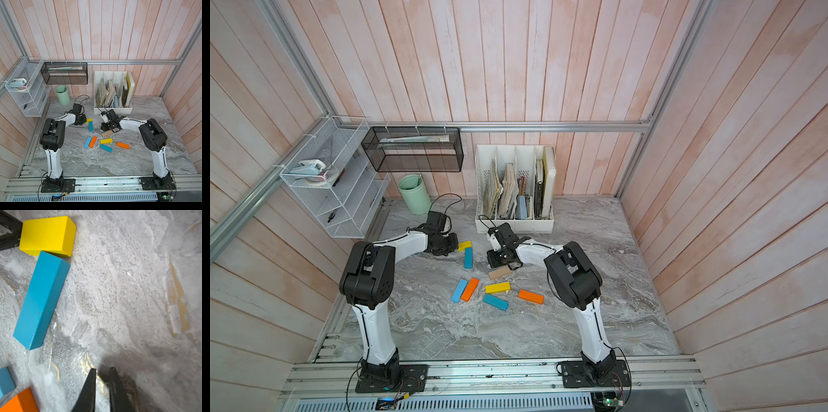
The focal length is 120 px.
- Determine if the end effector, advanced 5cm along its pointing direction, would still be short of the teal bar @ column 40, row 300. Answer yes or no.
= no
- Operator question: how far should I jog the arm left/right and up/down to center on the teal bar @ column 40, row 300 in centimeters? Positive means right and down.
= [-6.0, -4.6]
